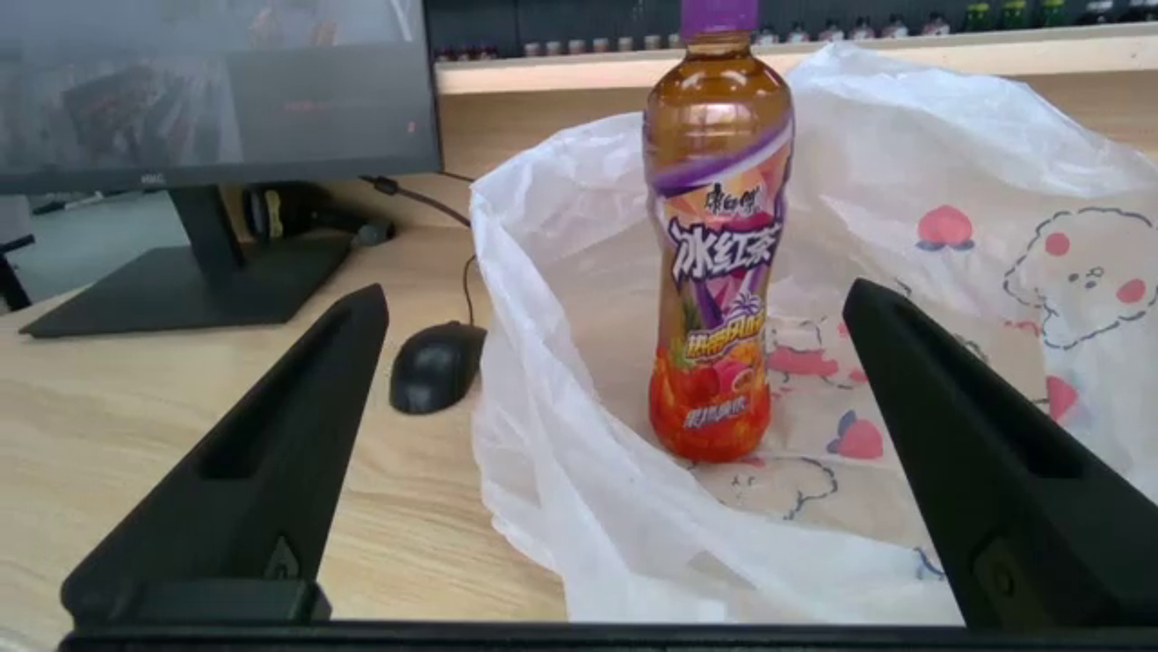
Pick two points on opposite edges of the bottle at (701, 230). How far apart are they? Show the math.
Real span ≈ 5.1 cm
Endpoints: (657, 230), (780, 230)
Apparent span = 780 - 657 = 123 px
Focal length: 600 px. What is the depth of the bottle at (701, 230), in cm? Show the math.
Distance = focal length * real span / apparent span = 600 * 5.1 / 123 = 24.9 cm
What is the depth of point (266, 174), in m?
0.499
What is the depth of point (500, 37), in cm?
182.4
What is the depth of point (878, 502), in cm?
27.8
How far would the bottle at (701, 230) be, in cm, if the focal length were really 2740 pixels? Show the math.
Distance = focal length * real span / apparent span = 2740 * 5.1 / 123 = 113.6 cm
